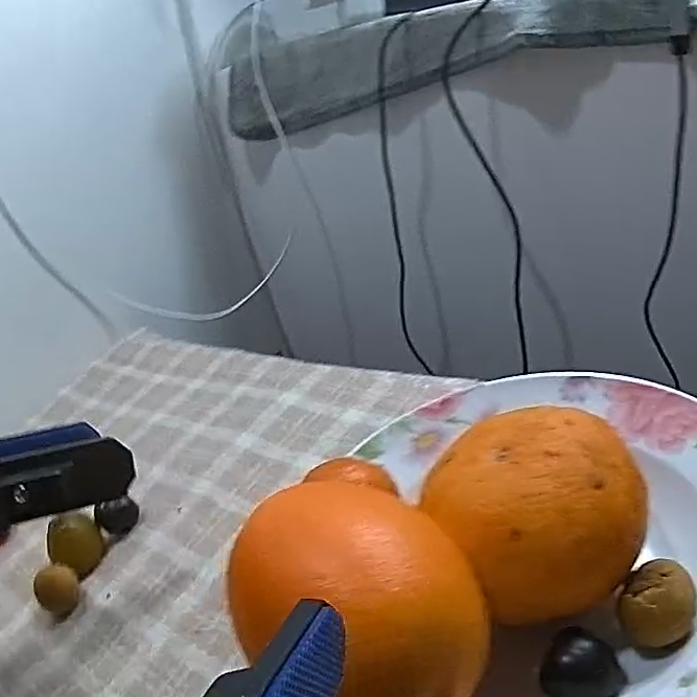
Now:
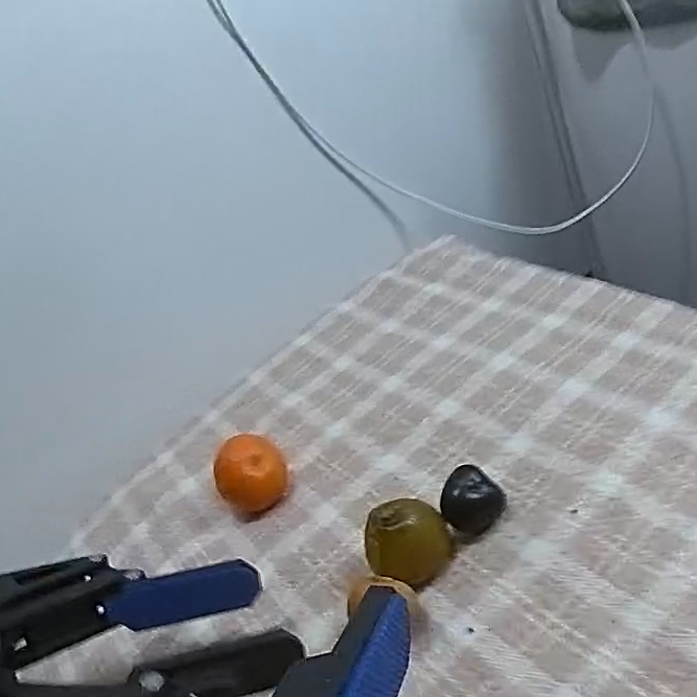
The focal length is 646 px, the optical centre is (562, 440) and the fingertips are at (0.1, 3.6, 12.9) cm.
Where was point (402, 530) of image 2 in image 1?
[66, 531]
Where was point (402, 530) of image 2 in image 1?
[66, 531]
